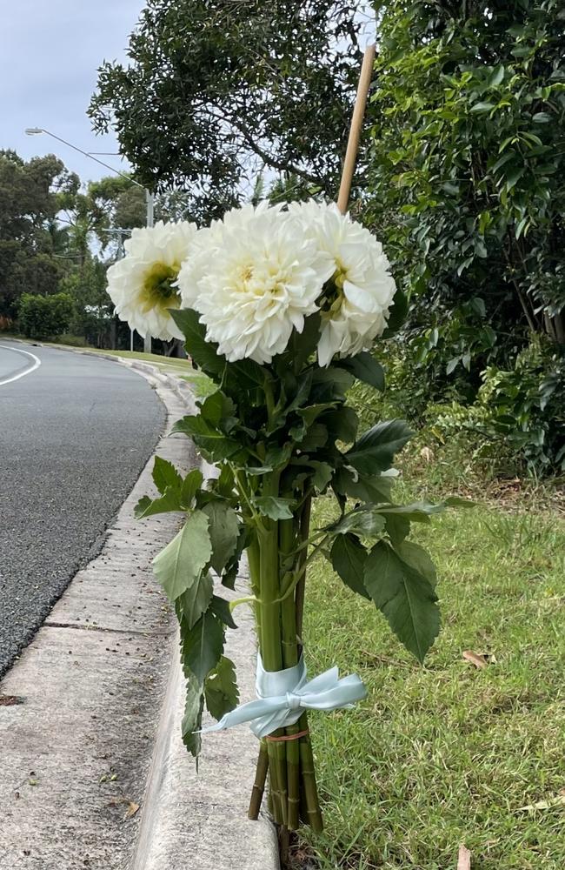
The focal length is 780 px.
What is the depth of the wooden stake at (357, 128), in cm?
149.7
